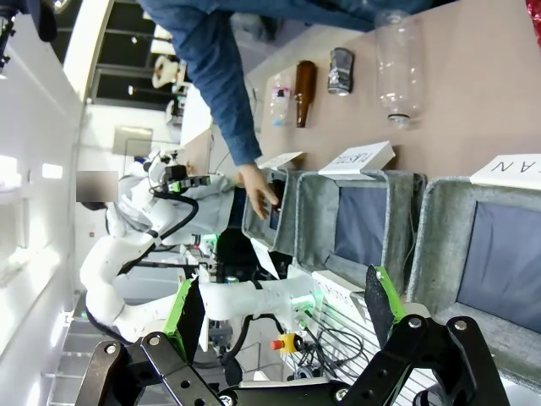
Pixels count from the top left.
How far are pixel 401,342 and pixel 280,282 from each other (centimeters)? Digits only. 78.1
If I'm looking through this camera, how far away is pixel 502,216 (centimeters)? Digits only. 30.2
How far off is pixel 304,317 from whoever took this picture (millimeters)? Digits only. 850
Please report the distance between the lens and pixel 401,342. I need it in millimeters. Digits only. 85
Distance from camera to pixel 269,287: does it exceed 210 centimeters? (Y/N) N.
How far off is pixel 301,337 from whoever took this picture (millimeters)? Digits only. 896
